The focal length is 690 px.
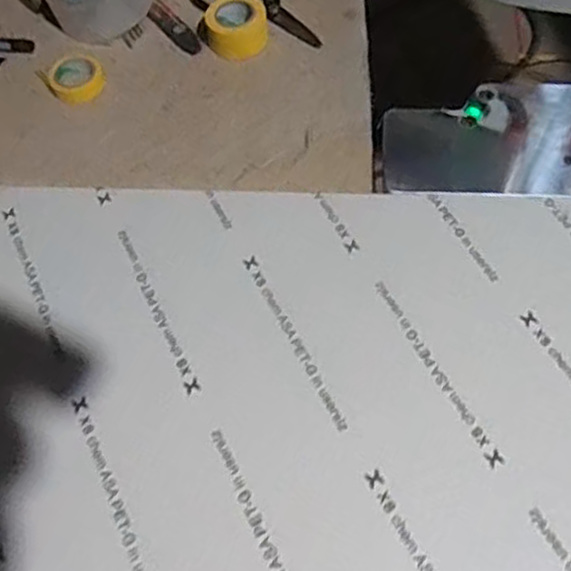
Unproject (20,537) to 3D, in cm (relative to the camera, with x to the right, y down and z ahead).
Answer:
(-19.2, 18.3, 49.9)

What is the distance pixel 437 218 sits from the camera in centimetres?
61.8

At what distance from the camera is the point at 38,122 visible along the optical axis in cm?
71.5

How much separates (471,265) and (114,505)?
347mm

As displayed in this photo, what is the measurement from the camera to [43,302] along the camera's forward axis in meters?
0.592

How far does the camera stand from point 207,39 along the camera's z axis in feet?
2.539

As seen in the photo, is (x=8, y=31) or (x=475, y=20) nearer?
(x=8, y=31)

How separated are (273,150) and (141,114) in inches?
5.95

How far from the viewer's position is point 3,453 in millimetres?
535

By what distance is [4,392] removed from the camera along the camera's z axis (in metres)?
0.547

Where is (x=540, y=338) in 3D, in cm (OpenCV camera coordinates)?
(20.4, 4.2, 56.2)

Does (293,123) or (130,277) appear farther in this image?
(293,123)

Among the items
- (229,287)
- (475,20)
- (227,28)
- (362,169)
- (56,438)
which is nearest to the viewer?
(56,438)

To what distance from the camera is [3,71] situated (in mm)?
766

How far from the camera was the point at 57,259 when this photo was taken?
61.2 centimetres

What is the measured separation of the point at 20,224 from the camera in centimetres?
63.6

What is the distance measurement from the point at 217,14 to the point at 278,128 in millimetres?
155

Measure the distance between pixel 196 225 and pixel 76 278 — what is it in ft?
0.380

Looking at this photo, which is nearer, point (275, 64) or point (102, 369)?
point (102, 369)

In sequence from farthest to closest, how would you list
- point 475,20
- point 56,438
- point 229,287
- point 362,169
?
point 475,20 > point 362,169 > point 229,287 > point 56,438

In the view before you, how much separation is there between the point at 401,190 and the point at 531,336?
0.581 feet

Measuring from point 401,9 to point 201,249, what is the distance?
4.559ft

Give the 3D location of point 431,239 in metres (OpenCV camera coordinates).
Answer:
(0.128, -0.040, 0.608)
